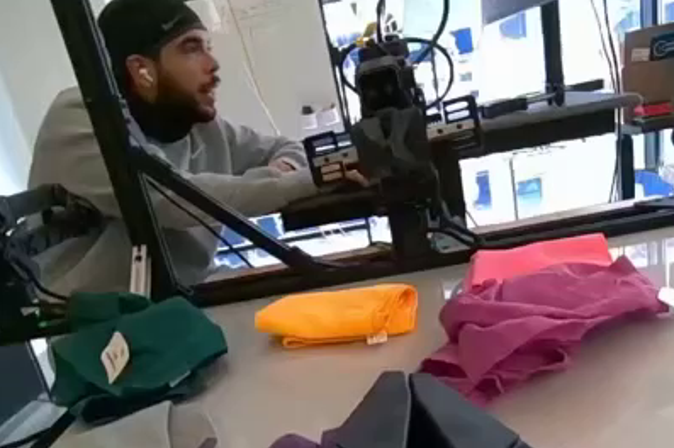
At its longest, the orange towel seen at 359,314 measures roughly 170 mm.
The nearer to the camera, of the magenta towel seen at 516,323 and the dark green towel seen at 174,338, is the magenta towel.
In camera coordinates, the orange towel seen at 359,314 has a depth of 575 mm.
